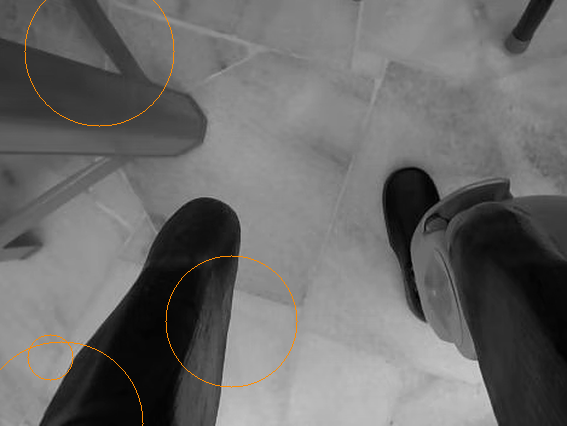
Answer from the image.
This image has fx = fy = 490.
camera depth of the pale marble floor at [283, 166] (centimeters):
63.8
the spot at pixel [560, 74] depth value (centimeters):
57.5
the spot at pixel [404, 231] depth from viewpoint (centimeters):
58.7
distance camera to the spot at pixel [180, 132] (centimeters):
58.5
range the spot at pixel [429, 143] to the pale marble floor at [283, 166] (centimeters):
18.7
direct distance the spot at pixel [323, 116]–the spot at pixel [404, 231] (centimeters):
17.6
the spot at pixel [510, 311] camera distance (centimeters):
7.4
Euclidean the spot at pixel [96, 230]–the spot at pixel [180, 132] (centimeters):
20.4
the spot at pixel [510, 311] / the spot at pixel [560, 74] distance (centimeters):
61.2
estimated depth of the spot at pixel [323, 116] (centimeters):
62.3
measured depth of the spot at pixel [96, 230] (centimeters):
68.5
